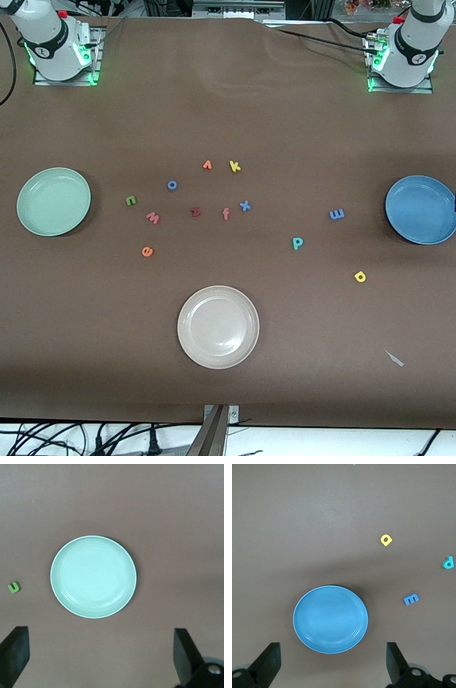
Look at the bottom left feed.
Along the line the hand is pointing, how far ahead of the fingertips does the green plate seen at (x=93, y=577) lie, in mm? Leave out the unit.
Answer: 421
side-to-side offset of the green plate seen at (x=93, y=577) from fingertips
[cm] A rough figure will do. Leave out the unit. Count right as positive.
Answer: -5
